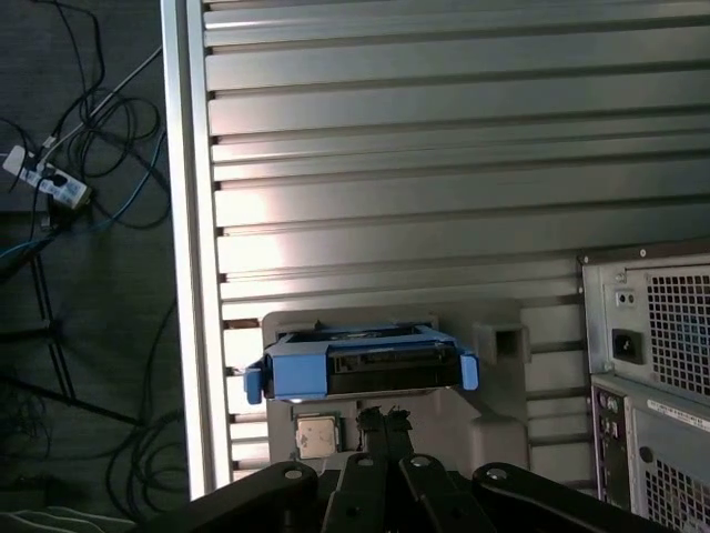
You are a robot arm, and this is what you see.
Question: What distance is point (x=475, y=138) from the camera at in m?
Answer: 0.379 m.

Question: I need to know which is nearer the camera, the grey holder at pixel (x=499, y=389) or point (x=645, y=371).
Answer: Point (x=645, y=371).

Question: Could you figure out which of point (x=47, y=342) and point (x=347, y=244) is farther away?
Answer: Point (x=47, y=342).

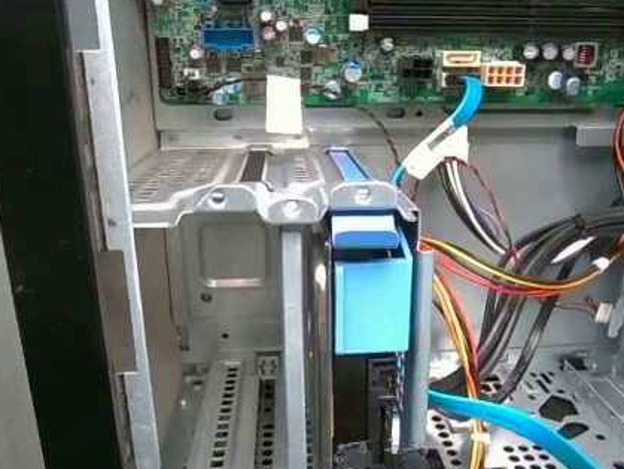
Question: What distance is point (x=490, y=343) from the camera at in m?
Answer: 0.262 m.

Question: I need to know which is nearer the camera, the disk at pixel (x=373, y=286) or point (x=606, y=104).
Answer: The disk at pixel (x=373, y=286).

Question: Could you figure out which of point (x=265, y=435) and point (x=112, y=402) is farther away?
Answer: Point (x=265, y=435).

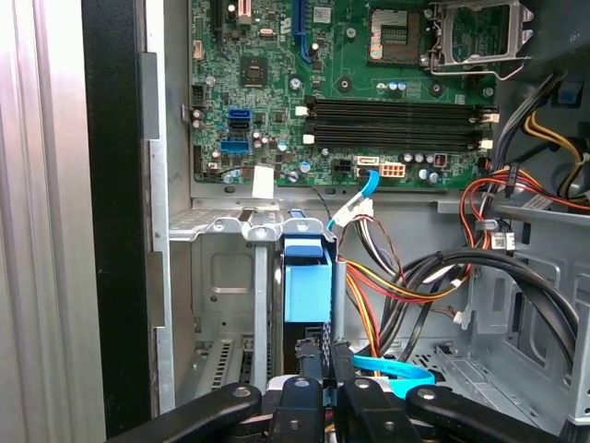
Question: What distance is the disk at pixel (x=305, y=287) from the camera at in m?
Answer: 0.167 m.

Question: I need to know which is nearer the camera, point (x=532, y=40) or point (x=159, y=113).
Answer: Point (x=159, y=113).

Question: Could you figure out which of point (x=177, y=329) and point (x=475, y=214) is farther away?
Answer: Point (x=475, y=214).

